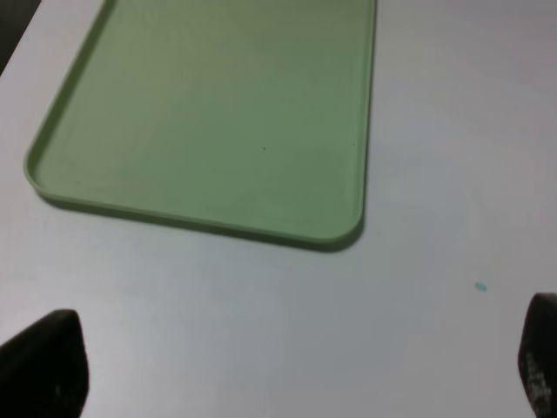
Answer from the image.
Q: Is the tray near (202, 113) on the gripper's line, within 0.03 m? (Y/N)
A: N
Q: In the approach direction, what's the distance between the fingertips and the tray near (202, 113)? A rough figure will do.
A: Moving straight along its axis, the tool tip reaches the level of the tray near (202, 113) after 0.36 m.
